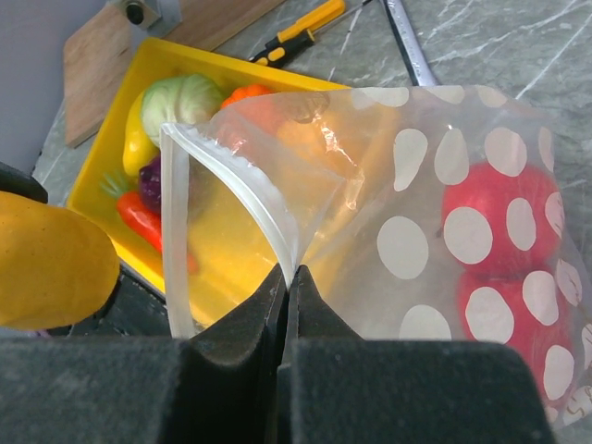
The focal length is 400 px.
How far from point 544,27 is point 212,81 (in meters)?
0.322

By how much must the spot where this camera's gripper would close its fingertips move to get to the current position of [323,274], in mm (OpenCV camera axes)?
(12, 2, 5)

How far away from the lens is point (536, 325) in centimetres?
20.4

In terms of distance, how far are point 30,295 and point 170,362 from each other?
0.531 feet

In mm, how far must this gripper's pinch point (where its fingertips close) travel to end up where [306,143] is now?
53

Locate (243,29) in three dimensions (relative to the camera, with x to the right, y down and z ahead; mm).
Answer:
(-66, -245, 509)

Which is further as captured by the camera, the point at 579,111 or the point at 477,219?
the point at 579,111

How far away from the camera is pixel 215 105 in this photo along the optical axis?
1.397 feet

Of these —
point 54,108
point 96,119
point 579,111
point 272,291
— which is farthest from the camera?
point 54,108

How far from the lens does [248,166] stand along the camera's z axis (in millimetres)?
135

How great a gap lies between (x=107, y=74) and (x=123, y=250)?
33.3 centimetres

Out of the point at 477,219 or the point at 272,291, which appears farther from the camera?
the point at 477,219

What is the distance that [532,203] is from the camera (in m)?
0.219

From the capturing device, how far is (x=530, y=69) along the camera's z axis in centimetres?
32.9

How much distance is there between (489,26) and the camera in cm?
35.3

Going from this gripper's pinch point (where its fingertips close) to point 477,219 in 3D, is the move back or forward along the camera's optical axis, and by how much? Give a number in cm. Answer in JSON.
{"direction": "forward", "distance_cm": 4.8}

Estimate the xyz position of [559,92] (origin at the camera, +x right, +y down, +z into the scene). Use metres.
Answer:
(0.212, -0.104, 0.314)

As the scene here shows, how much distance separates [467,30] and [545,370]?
0.986 ft

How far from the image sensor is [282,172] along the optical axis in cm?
14.7

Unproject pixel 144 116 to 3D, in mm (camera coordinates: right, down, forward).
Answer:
(-159, -112, 425)

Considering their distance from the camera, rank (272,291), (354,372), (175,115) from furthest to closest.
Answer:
1. (175,115)
2. (272,291)
3. (354,372)

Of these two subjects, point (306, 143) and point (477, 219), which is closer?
point (306, 143)

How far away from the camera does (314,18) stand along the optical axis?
0.437m

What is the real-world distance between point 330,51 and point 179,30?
24.4 cm

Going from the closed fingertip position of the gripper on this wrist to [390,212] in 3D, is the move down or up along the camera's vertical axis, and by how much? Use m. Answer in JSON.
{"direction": "up", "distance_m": 0.022}

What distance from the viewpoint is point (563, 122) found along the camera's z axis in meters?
0.308

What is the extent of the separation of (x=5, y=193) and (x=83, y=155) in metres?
0.526
